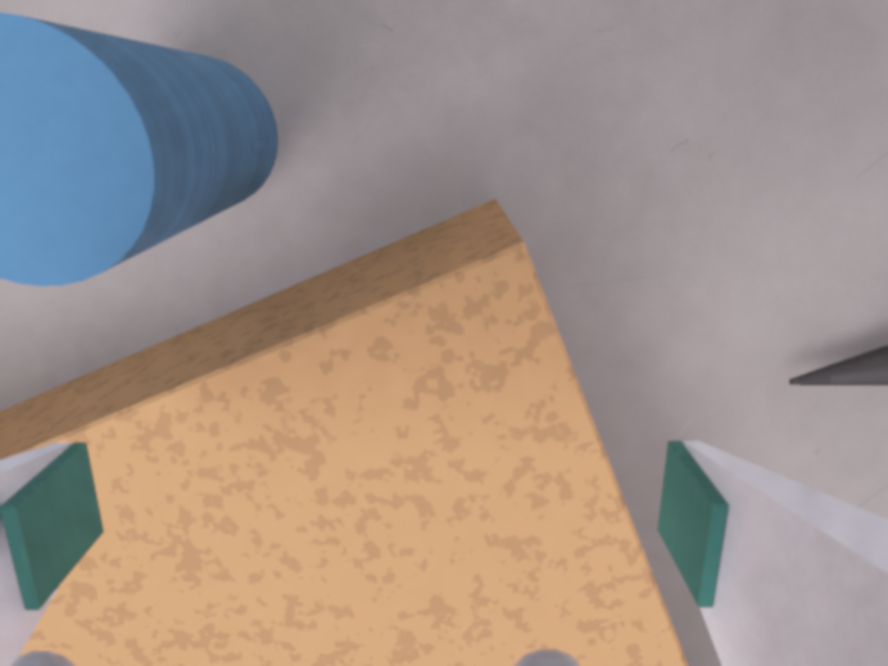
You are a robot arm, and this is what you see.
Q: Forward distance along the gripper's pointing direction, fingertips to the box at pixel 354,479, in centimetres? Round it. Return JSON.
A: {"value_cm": 3}
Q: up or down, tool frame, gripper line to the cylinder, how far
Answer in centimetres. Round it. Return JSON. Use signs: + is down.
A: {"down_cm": -5}
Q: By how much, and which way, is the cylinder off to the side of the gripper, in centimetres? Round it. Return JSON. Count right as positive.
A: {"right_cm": -4}
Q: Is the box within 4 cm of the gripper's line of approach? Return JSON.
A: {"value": true}
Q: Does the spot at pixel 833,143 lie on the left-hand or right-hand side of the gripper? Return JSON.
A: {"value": "right"}
